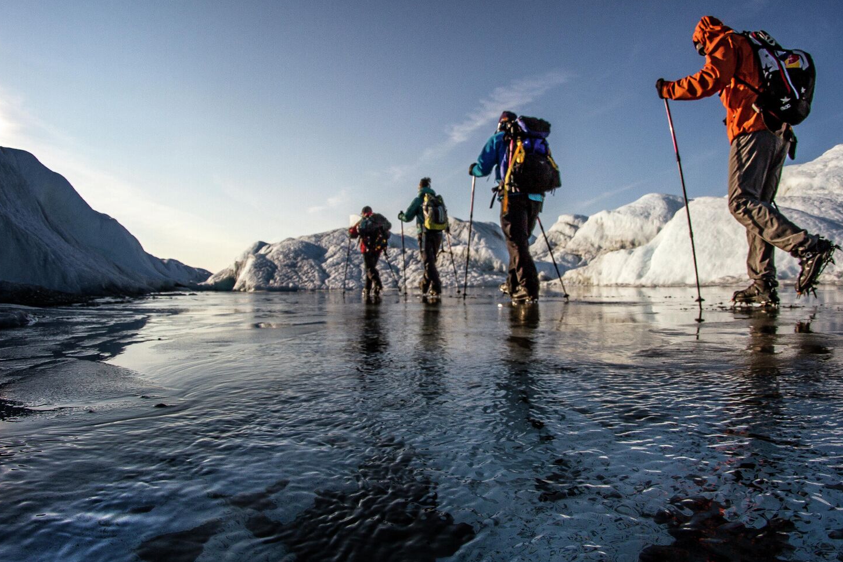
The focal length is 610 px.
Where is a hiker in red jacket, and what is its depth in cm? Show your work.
Location: (751, 161)
Endpoints: (705, 17), (798, 293)
Span in the image = √((798 − 705)² + (293 − 17)²) = 291 px
Real span ≈ 178.9 cm
Depth = focal length × real span / span in the image = 610 × 178.9 / 291 = 375.0 cm
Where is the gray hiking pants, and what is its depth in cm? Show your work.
Location: (759, 198)
Endpoints: (750, 132), (773, 280)
Span in the image = √((773 − 750)² + (280 − 132)²) = 150 px
Real span ≈ 91.7 cm
Depth = focal length × real span / span in the image = 610 × 91.7 / 150 = 372.9 cm
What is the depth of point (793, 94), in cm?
361.5
